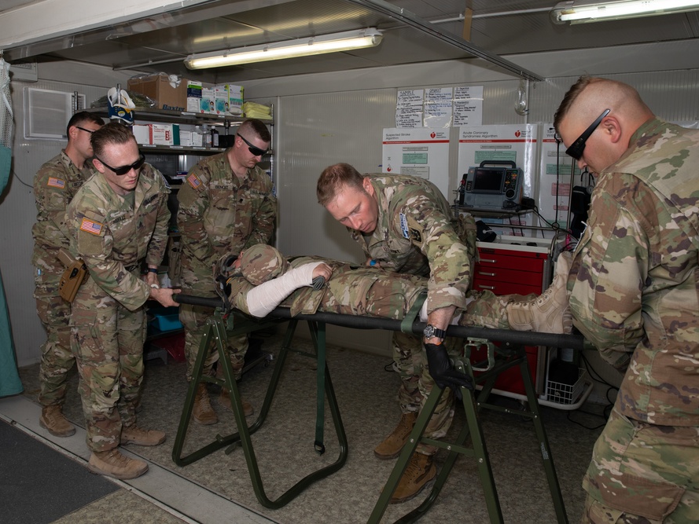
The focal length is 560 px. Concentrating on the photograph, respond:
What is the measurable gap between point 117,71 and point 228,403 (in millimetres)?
3081

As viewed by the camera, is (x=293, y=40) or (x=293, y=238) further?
(x=293, y=238)

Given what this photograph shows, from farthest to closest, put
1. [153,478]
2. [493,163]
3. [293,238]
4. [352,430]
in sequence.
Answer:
[293,238] > [493,163] > [352,430] > [153,478]

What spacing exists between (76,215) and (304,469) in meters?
1.71

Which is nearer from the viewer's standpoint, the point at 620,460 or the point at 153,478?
the point at 620,460

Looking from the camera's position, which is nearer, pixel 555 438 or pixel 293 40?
pixel 555 438

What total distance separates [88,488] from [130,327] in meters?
0.80

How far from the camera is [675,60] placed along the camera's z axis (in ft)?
11.3

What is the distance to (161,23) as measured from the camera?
8.61ft

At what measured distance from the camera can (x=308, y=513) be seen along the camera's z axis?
2587mm

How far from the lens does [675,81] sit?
11.4 ft

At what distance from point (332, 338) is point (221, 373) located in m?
1.50

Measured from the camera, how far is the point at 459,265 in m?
2.02

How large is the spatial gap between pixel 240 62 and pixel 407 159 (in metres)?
1.49

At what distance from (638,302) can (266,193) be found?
9.39 feet

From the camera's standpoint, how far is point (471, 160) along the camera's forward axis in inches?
168

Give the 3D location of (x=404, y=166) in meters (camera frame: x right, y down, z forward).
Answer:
(0.45, -0.78, 4.58)

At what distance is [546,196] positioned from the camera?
156 inches

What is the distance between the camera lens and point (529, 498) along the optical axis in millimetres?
2684

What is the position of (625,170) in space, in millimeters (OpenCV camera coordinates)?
(690, -228, 1379)

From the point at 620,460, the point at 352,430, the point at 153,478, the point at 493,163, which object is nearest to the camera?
the point at 620,460

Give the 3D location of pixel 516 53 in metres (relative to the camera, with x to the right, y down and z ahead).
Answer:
(1.20, -1.50, 3.98)

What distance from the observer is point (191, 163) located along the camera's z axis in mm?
5274
